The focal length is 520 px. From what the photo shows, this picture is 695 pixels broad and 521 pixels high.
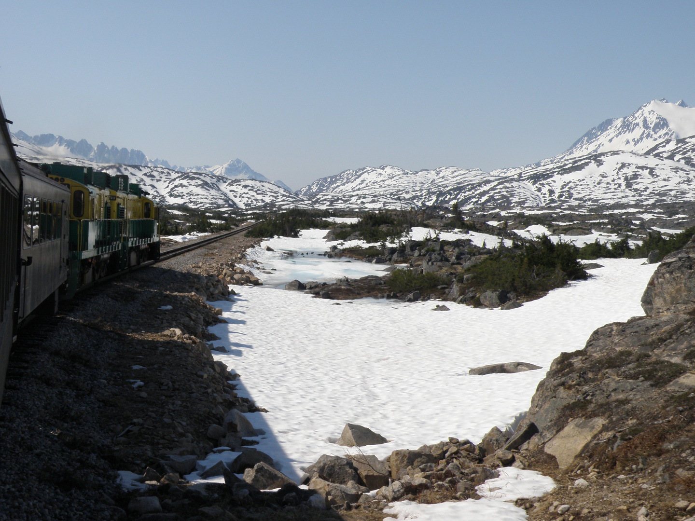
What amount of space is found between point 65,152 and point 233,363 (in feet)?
23.6

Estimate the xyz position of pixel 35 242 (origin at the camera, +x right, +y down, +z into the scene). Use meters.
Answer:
(-4.65, -0.26, 7.73)

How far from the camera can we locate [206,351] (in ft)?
34.7

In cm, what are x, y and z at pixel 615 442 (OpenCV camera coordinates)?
(267, 182, 516)

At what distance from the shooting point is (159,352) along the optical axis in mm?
9773

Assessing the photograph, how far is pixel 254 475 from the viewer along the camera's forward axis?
563 cm

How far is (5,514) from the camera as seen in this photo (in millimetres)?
3617

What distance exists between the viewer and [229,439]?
7039mm

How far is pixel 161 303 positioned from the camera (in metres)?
14.4

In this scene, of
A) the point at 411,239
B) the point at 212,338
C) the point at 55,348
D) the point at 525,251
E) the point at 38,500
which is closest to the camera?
the point at 38,500

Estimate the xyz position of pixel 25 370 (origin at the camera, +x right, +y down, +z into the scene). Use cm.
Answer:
(-423, 145, 680)

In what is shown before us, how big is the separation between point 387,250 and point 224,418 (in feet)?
114

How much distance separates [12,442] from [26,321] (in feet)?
17.6

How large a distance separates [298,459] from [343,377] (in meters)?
4.43

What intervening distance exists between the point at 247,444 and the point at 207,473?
59.1 inches

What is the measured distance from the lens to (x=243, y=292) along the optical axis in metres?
22.0

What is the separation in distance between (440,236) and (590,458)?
43078 mm

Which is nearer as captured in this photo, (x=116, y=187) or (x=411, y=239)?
(x=116, y=187)

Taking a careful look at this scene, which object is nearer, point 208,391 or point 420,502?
point 420,502

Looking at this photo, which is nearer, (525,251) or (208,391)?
(208,391)

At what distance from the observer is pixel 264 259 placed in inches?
1503

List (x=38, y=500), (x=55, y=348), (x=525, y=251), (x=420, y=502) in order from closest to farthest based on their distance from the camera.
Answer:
(x=38, y=500) → (x=420, y=502) → (x=55, y=348) → (x=525, y=251)

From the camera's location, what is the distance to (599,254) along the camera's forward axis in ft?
98.7
